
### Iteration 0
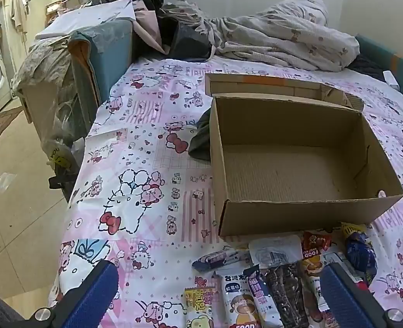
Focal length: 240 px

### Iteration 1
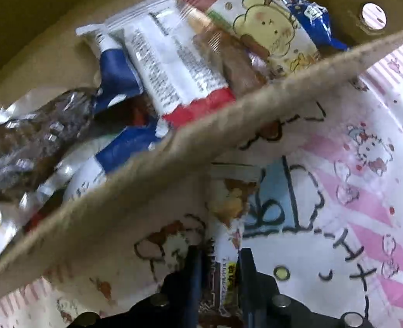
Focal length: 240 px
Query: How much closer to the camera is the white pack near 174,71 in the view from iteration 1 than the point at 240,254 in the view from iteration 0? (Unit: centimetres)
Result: 18 centimeters.
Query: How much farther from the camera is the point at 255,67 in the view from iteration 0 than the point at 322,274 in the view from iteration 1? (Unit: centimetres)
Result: 84 centimeters.
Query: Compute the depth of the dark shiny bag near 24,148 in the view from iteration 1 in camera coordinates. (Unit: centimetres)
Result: 9 centimeters.
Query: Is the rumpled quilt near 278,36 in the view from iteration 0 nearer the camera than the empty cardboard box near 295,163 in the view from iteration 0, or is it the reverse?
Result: The empty cardboard box.
